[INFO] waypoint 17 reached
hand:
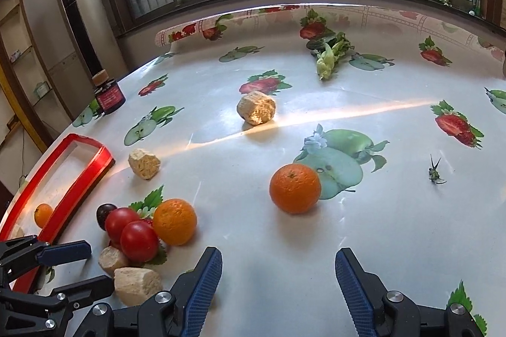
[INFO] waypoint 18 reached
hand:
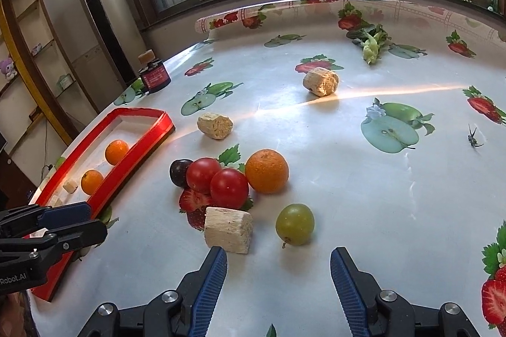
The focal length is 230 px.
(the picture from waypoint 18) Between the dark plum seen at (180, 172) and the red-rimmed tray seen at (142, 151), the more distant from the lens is the red-rimmed tray.
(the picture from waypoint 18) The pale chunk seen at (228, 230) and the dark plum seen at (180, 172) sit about 3.5 in from each other.
